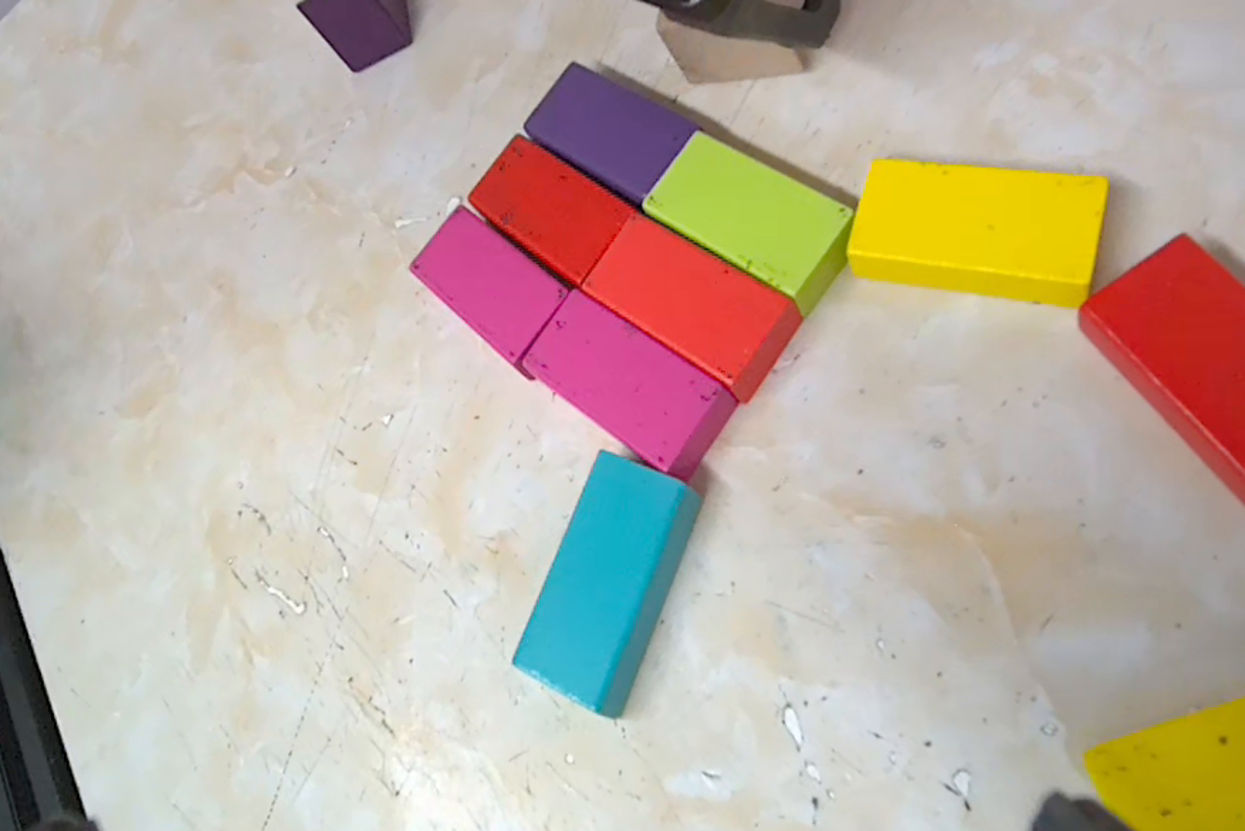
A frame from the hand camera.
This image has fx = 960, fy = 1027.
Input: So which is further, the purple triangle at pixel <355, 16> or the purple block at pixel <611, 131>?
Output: The purple triangle.
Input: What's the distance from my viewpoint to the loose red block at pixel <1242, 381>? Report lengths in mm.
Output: About 216 mm.
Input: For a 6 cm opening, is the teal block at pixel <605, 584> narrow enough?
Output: Yes.
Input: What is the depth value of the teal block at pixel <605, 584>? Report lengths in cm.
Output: About 26.0 cm.
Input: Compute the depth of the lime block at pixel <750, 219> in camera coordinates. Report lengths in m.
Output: About 0.287 m.
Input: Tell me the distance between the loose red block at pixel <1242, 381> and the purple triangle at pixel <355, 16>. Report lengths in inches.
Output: About 12.7 in.
